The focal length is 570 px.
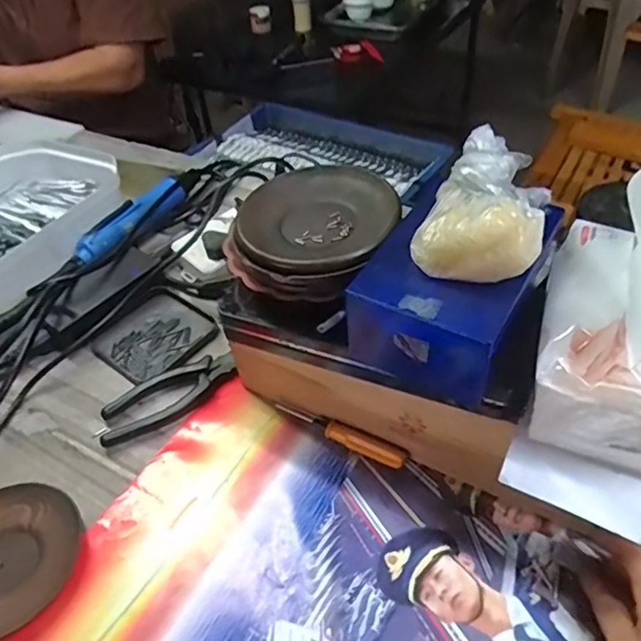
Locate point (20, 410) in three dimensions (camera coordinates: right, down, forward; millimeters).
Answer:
(-282, 84, 532)

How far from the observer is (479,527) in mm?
419

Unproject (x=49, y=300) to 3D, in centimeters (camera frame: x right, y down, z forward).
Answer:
(-27.0, -2.0, 56.3)

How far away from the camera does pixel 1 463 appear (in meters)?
0.484

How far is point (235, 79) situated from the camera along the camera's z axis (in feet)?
4.636

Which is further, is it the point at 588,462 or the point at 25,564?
the point at 25,564

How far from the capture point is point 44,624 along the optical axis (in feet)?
1.274

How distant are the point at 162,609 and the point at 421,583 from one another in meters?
0.180

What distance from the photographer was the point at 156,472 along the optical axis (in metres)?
0.470

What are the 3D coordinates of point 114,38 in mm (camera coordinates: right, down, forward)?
(-382, -523, 1049)

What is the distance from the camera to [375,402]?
46.8cm

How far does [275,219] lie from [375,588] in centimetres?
27.2

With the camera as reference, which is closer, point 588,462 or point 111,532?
point 588,462

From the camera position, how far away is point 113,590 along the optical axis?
0.403m

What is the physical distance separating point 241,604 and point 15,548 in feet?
0.605

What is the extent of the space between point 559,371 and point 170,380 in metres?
0.353

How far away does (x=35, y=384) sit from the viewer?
550 mm

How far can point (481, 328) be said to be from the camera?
11.88 inches

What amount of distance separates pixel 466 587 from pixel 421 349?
0.182 metres

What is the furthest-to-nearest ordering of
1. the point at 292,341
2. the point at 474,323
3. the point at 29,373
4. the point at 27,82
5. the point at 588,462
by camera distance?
the point at 27,82
the point at 29,373
the point at 292,341
the point at 588,462
the point at 474,323

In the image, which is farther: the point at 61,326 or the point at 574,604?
the point at 61,326

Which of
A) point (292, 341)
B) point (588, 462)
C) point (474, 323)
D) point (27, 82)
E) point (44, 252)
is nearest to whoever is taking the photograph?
point (474, 323)

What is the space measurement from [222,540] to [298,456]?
89 mm
